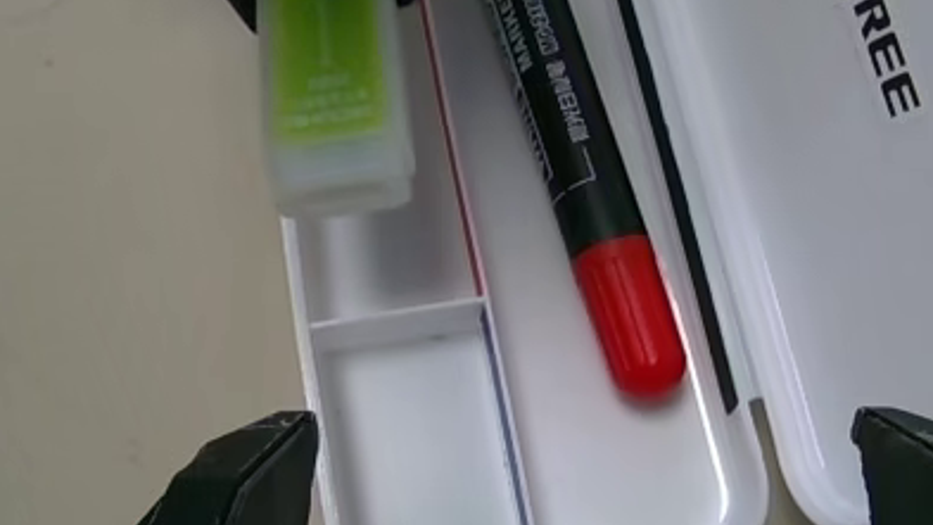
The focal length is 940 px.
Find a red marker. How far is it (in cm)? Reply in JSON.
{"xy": [559, 96], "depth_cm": 20.3}
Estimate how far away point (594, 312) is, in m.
0.196
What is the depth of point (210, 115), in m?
0.210
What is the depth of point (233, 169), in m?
0.207
